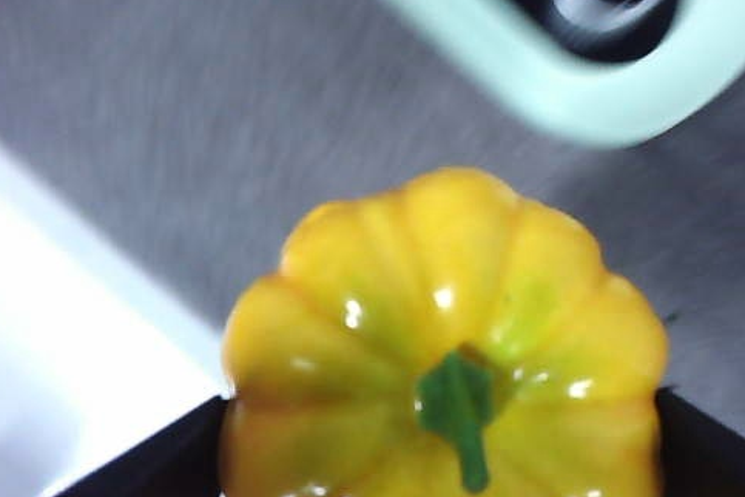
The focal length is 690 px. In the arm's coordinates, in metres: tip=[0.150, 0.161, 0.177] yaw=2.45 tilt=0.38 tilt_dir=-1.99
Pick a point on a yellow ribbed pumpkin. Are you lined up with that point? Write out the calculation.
Yellow ribbed pumpkin: at (446, 398)
Going straight down, the gripper lands at: (443, 416)
Gap right in the picture ≈ 0.003 m
Gap up in the picture ≈ 0.009 m
Picture right, in the arm's axes = (cos(yaw), sin(yaw)) = (cos(2.45), sin(2.45)) = (-0.770, 0.638)
Picture up, in the arm's axes = (-sin(yaw), cos(yaw)) = (-0.638, -0.770)
Move = gap right · picture right + gap up · picture up = 0.003 · (-0.770, 0.638) + 0.009 · (-0.638, -0.770) = (-0.008, -0.005) m
Goal = tip + move = (0.150, 0.161) + (-0.008, -0.005) = (0.142, 0.156) m
Length of the move = √((-0.008)² + (-0.005)²) = 0.009 m
Lined up (within 0.02 m)? 0.009 < 0.02, so yes
